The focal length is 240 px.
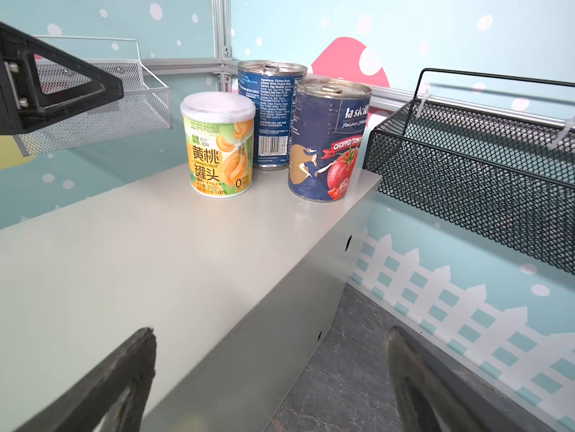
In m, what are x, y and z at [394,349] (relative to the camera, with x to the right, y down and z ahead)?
(0.038, 0.045, 0.092)

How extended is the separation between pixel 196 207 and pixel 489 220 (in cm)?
32.5

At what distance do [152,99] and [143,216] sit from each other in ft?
1.065

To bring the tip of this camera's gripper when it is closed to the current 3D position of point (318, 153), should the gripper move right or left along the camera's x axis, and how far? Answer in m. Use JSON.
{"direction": "right", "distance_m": 0.039}

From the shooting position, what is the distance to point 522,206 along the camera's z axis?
0.868 ft

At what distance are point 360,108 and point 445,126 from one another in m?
0.249

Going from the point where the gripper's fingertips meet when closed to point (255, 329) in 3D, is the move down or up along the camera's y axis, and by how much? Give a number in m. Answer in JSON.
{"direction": "down", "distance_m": 0.034}

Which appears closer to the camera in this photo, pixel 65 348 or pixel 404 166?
pixel 65 348

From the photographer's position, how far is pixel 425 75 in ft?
1.380

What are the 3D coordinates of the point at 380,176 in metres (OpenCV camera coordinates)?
(0.127, -0.052, 0.343)

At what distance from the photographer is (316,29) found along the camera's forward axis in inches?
19.75

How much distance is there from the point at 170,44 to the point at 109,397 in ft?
2.325

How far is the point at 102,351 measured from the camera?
0.135 metres

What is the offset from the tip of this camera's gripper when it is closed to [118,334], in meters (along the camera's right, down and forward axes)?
(-0.095, 0.021, 0.047)

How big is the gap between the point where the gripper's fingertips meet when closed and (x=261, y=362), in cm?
16.3

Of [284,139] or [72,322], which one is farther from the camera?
[284,139]

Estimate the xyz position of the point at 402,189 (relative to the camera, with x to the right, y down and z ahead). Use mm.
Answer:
(153, -34, 336)

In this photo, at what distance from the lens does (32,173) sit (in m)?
0.468

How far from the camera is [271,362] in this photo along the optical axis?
26.5 centimetres

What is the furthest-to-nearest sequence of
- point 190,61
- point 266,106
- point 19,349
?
point 190,61
point 266,106
point 19,349

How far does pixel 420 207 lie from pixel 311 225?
0.578 ft

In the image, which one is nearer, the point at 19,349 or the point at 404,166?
the point at 19,349

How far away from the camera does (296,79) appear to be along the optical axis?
0.887ft

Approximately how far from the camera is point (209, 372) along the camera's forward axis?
0.152m

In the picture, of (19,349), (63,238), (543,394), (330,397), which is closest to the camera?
(19,349)

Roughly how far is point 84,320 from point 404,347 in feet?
0.584

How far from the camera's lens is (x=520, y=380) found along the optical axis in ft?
1.670
